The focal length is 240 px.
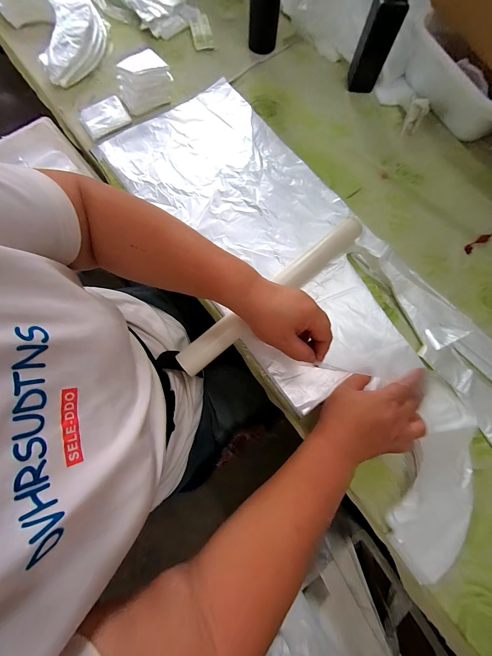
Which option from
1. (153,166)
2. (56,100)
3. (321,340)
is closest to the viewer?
(321,340)

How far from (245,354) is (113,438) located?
216mm

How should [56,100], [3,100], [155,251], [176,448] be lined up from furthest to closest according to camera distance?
[3,100] > [56,100] > [176,448] > [155,251]

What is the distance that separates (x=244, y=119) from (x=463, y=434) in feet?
2.171

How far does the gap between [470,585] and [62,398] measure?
0.534 meters

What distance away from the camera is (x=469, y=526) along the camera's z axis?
0.337 meters

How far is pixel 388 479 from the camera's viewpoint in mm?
337

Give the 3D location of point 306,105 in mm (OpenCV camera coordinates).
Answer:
(128, -474, 522)

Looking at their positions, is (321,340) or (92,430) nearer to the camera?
(92,430)

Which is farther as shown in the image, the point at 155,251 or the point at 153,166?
the point at 153,166

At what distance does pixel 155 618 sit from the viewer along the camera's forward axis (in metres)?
0.193

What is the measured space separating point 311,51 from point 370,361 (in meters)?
0.705

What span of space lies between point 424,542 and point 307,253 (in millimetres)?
426

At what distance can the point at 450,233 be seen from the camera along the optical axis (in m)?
0.464

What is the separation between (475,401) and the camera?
37.5cm

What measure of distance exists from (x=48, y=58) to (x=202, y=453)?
0.859 meters

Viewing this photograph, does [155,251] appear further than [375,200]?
No

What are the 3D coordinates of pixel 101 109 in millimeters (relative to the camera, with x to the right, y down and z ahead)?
(-294, -445, 498)

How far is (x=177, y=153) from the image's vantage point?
485mm

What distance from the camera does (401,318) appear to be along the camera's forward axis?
412 mm

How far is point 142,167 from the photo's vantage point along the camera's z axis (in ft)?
1.537

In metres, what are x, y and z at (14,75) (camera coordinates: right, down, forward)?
(-1.453, -1.584, 1.532)

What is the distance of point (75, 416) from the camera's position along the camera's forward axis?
0.662 ft
